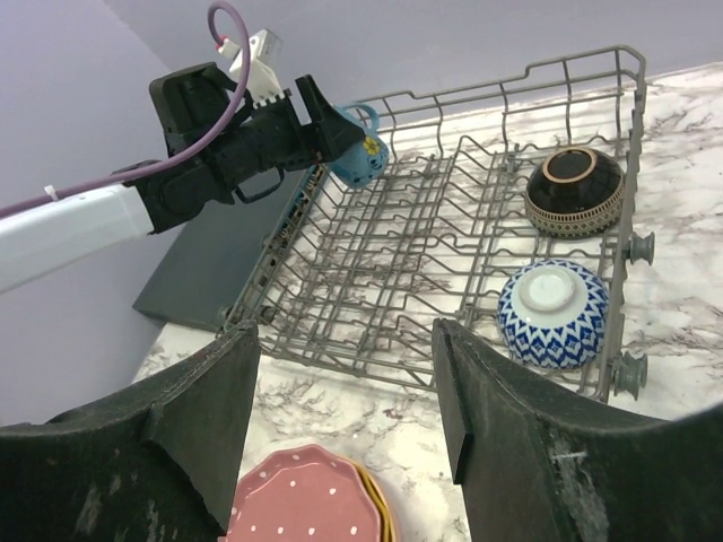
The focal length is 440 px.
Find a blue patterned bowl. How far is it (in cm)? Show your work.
Position in the image: (554, 304)
Edge pixels: (544, 367), (560, 259)
Apparent span = sqrt((560 - 544)**2 + (367 - 259)**2) = 109 px
Real span ~ 10.7 cm
Depth = focal length * real span / apparent span = 440 * 10.7 / 109 = 43.2 cm
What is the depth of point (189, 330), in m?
0.776
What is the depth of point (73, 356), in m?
0.755
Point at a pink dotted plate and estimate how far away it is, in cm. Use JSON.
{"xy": [305, 494], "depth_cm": 44.0}
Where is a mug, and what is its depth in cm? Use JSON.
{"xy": [365, 160], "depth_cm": 60.3}
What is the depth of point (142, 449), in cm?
7.2
